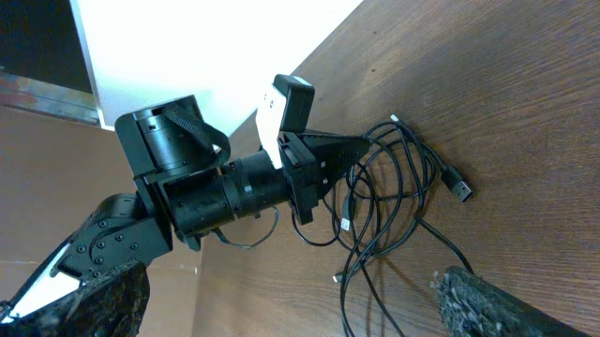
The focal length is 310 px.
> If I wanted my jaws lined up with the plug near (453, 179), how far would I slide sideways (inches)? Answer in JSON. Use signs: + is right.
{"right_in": 4.9}
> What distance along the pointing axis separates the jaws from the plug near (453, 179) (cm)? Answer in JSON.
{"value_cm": 15.0}
